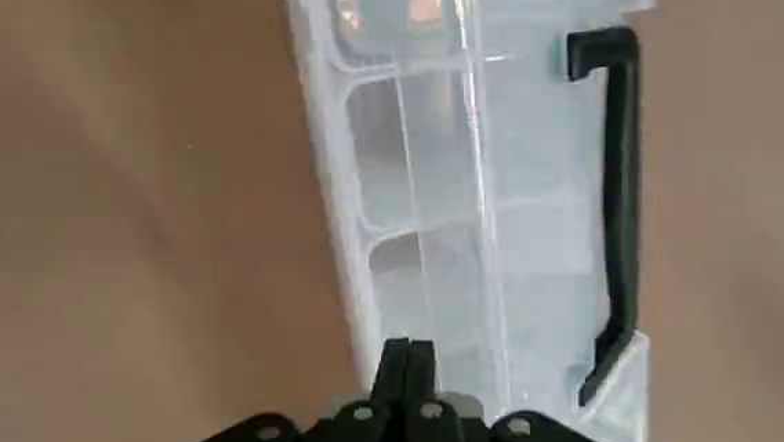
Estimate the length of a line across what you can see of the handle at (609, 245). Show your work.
Actual size ≈ 17.8 cm
Opposite edges: (602, 30), (614, 364)
Size in the image = √((614 − 602)² + (364 − 30)²) = 334 px
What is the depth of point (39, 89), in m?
0.220
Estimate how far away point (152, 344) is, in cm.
26.4
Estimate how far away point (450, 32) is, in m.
0.264
